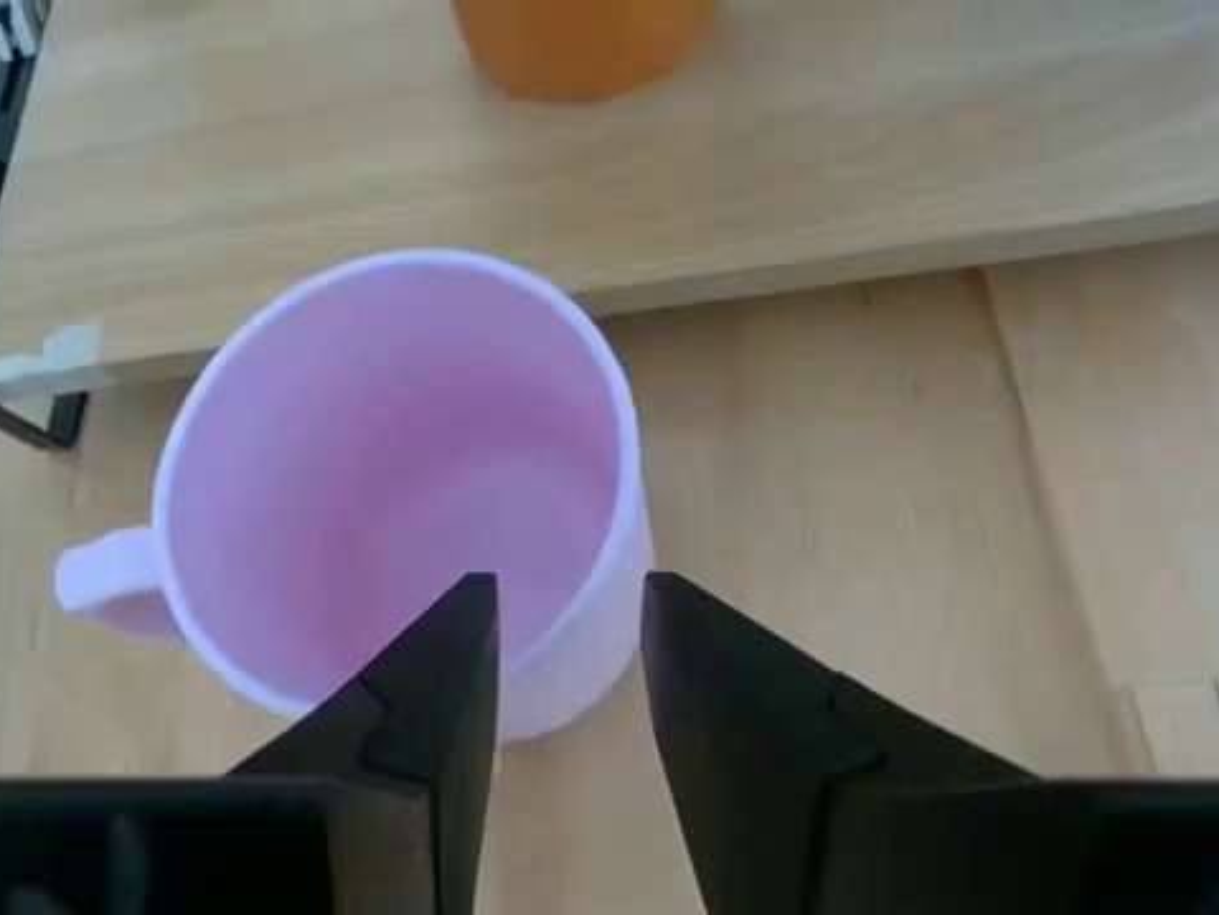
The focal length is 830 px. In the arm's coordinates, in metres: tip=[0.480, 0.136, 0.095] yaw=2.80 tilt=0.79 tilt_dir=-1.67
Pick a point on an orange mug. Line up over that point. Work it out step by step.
Orange mug: pixel (565, 49)
Spot straight below the gripper: (600, 631)
Error right in the image ≈ -0.006 m
Error up in the image ≈ 0.150 m
Image right, in the arm's axes = (cos(yaw), sin(yaw)) = (cos(2.80), sin(2.80)) = (-0.942, 0.335)
Image up, in the arm's axes = (-sin(yaw), cos(yaw)) = (-0.335, -0.942)
Move = error right × image right + error up × image up = -0.006 × (-0.942, 0.335) + 0.150 × (-0.335, -0.942) = (-0.045, -0.143) m
Target = tip + move = (0.480, 0.136) + (-0.045, -0.143) = (0.435, -0.007) m
Distance to move = √((-0.045)² + (-0.143)²) = 0.150 m
Lined up before moving (within 0.02 m)? 0.150 ≥ 0.02, so no
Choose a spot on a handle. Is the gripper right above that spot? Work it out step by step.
Handle: pixel (107, 575)
Spot straight below the gripper: (600, 631)
Error right in the image ≈ -0.095 m
Error up in the image ≈ 0.017 m
Image right, in the arm's axes = (cos(yaw), sin(yaw)) = (cos(2.80), sin(2.80)) = (-0.942, 0.335)
Image up, in the arm's axes = (-sin(yaw), cos(yaw)) = (-0.335, -0.942)
Move = error right × image right + error up × image up = -0.095 × (-0.942, 0.335) + 0.017 × (-0.335, -0.942) = (0.084, -0.048) m
Target = tip + move = (0.480, 0.136) + (0.084, -0.048) = (0.564, 0.088) m
Distance to move = √(0.084² + (-0.048)²) = 0.097 m
Lined up (within 0.02 m)? 0.097 ≥ 0.02, so no
